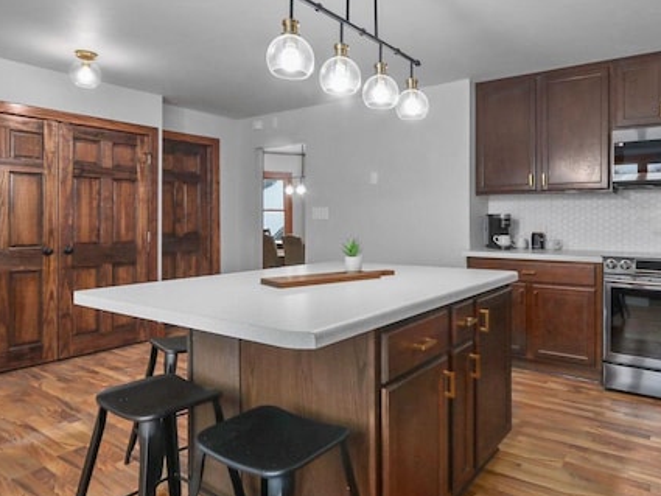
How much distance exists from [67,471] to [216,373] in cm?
113

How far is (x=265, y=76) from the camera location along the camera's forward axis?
4146 millimetres

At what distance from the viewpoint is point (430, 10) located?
8.72ft

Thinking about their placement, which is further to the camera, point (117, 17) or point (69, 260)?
point (69, 260)

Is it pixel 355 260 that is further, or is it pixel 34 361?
pixel 34 361

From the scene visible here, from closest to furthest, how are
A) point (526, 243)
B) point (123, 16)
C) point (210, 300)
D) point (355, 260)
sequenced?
point (210, 300)
point (355, 260)
point (123, 16)
point (526, 243)

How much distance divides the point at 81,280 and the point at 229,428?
3515 mm

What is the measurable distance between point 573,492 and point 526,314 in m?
1.67

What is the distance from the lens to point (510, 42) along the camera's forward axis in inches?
122

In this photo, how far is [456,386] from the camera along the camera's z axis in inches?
73.5

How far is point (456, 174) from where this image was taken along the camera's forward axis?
13.3ft

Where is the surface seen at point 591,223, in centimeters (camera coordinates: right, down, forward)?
(216, -21, 373)

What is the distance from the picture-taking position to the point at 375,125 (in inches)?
181

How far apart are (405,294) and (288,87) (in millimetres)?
3220

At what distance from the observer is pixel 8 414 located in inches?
126

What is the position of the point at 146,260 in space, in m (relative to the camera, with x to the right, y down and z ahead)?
(-1.70, 0.11, 4.81)

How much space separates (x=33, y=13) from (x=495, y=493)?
11.7ft

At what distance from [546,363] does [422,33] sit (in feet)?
8.32

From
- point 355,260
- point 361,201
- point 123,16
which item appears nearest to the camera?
point 355,260

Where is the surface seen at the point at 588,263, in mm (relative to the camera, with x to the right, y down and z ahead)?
(1832, 110, 3210)

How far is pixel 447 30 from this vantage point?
2.93 meters

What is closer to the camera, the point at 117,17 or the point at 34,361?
the point at 117,17

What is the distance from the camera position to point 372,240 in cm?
469
